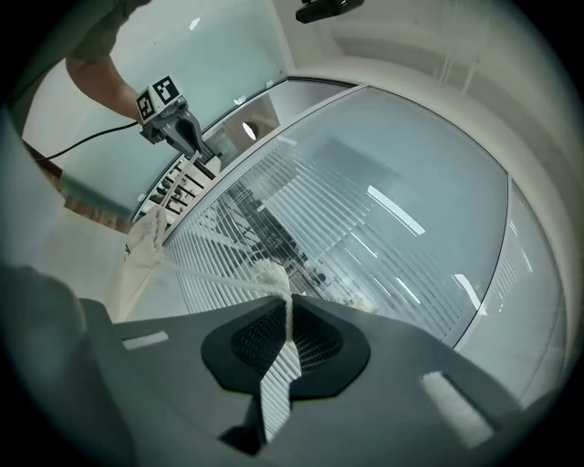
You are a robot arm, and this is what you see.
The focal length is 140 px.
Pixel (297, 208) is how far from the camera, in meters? I'd estimate 0.473 m.
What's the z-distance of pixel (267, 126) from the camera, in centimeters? I'd say 138.2 cm.
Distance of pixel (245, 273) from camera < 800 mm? Yes
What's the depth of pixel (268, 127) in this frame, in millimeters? 1388 mm or so.
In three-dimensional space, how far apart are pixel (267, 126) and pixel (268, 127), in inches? About 0.6 in.
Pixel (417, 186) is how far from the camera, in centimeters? The depth is 37.4 cm.
